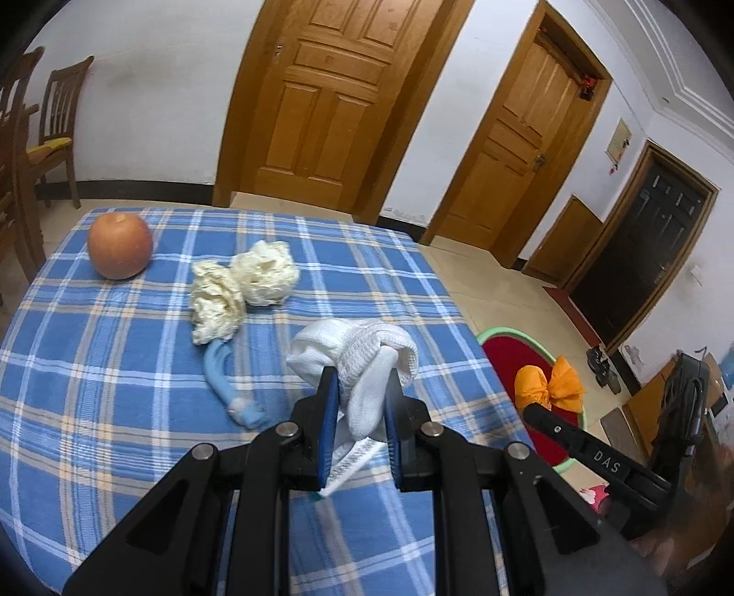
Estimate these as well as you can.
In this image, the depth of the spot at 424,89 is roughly 113.5 centimetres.
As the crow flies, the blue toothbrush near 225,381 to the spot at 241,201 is 160.5 centimetres.
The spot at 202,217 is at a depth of 32.7 centimetres.
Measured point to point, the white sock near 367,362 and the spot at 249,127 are 169.4 centimetres apart.
